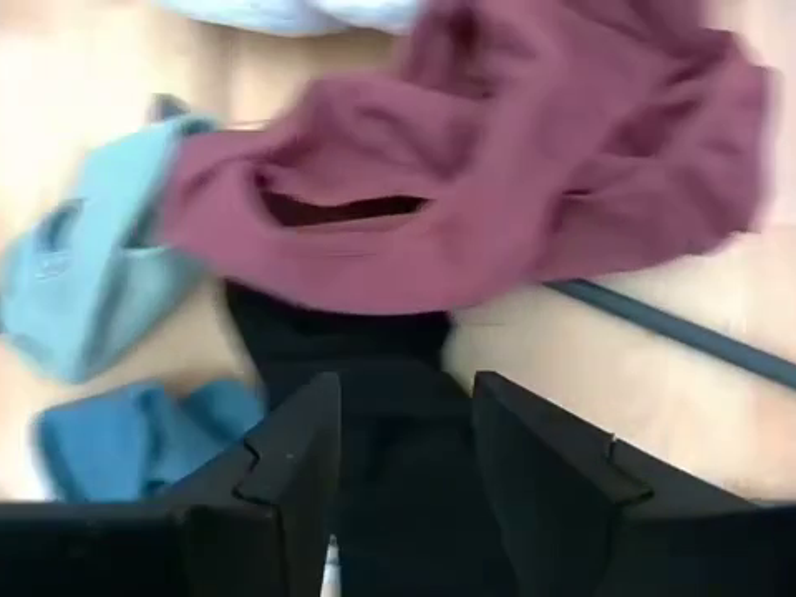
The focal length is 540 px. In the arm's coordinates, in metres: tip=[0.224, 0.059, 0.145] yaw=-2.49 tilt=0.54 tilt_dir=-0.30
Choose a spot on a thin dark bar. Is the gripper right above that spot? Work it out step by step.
Thin dark bar: at (717, 339)
Where the gripper would land: (478, 363)
Gap right in the picture ≈ 0.097 m
Gap up in the picture ≈ 0.012 m
Picture right, in the arm's axes = (cos(yaw), sin(yaw)) = (cos(-2.49), sin(-2.49)) = (-0.795, -0.606)
Picture up, in the arm's axes = (-sin(yaw), cos(yaw)) = (0.606, -0.795)
Move = gap right × picture right + gap up × picture up = 0.097 × (-0.795, -0.606) + 0.012 × (0.606, -0.795) = (-0.070, -0.068) m
New position = tip + move = (0.224, 0.059) + (-0.070, -0.068) = (0.154, -0.009) m
Length of the move = √((-0.070)² + (-0.068)²) = 0.098 m
Lined up (within 0.02 m)? 0.098 ≥ 0.02, so no
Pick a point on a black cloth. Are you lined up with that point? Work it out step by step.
Black cloth: at (390, 373)
Where the gripper would land: (478, 363)
Gap right in the picture ≈ -0.028 m
Gap up in the picture ≈ -0.002 m
Picture right, in the arm's axes = (cos(yaw), sin(yaw)) = (cos(-2.49), sin(-2.49)) = (-0.795, -0.606)
Picture up, in the arm's axes = (-sin(yaw), cos(yaw)) = (0.606, -0.795)
Move = gap right × picture right + gap up × picture up = -0.028 × (-0.795, -0.606) + (-0.002) × (0.606, -0.795) = (0.021, 0.019) m
New position = tip + move = (0.224, 0.059) + (0.021, 0.019) = (0.245, 0.078) m
Length of the move = √(0.021² + 0.019²) = 0.028 m
Lined up (within 0.02 m)? 0.028 ≥ 0.02, so no
